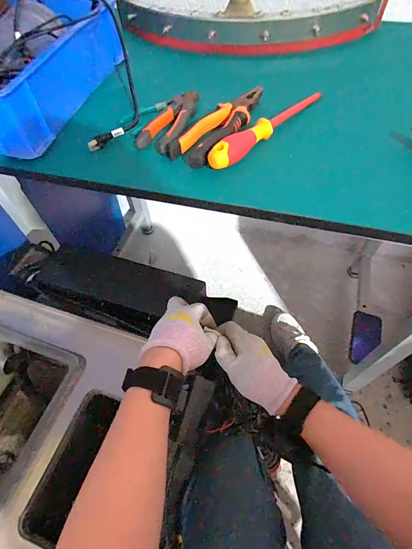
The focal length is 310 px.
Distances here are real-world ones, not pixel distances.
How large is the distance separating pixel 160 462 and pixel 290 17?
2.295ft

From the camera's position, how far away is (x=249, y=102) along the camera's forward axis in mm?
472

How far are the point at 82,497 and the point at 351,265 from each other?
1.134m

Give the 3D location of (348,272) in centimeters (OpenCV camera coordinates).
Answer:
(52.4, -0.6, 115.9)

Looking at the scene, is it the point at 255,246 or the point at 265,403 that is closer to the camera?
the point at 265,403

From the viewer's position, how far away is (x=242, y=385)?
1.328ft

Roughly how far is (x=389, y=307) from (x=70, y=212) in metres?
1.042

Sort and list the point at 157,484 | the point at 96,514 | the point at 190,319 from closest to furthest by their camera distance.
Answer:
the point at 96,514 → the point at 157,484 → the point at 190,319

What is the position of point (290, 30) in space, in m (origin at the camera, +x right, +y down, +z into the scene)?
(0.153, -0.439, 0.565)

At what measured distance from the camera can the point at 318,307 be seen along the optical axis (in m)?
1.122

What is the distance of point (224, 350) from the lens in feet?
1.372

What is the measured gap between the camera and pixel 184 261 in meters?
1.251

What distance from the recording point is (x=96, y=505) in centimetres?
24.4

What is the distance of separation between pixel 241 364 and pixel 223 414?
16.8 cm

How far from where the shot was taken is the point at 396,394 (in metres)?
0.926

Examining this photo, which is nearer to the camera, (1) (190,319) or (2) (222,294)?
(1) (190,319)

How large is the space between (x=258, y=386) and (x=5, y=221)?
63.9cm

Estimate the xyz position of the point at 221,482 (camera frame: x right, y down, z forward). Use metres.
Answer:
(0.023, 0.319, 0.482)

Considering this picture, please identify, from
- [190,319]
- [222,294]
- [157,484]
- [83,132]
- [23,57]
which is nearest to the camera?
[157,484]

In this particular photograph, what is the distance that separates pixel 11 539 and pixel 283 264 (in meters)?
1.101

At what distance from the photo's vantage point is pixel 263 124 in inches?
16.91

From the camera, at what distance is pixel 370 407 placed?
3.038 ft

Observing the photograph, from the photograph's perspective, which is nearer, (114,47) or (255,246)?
(114,47)
